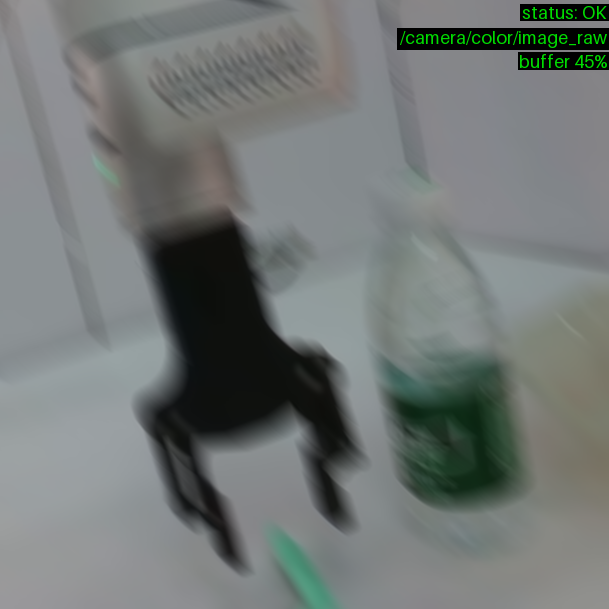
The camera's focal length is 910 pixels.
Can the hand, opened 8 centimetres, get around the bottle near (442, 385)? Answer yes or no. yes
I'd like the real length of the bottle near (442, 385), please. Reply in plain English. The real-world length of the bottle near (442, 385) comes to approximately 17.7 centimetres.
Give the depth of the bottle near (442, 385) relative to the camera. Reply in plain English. The picture puts the bottle near (442, 385) at a depth of 41.6 centimetres.
